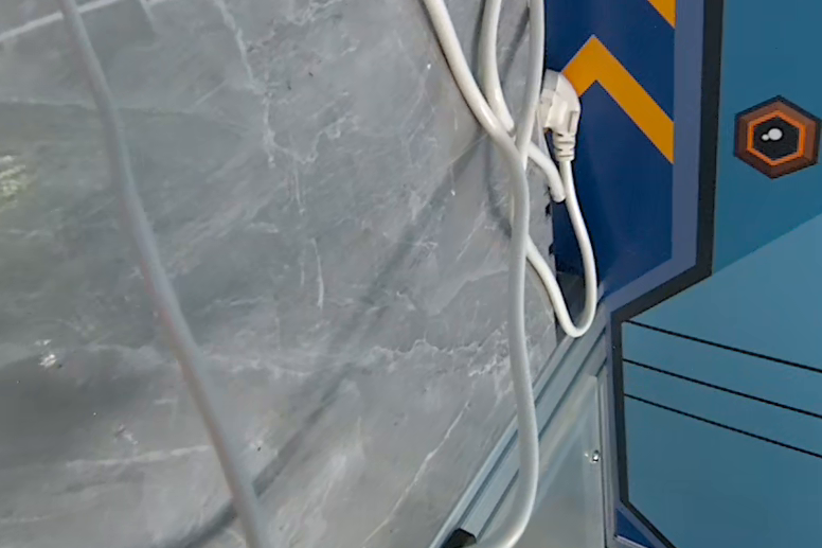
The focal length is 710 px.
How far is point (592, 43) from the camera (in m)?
0.452
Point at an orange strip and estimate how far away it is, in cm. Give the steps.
Position in the image: (591, 71)
Endpoints: (577, 53), (673, 157)
Size in pixels = √((673 - 577)² + (157 - 53)²) = 142 px
Actual size ≈ 8.7 cm
Depth = focal length · actual size / size in pixels = 710 · 8.7 / 142 = 43.5 cm
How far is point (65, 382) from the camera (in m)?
0.196
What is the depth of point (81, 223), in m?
0.192
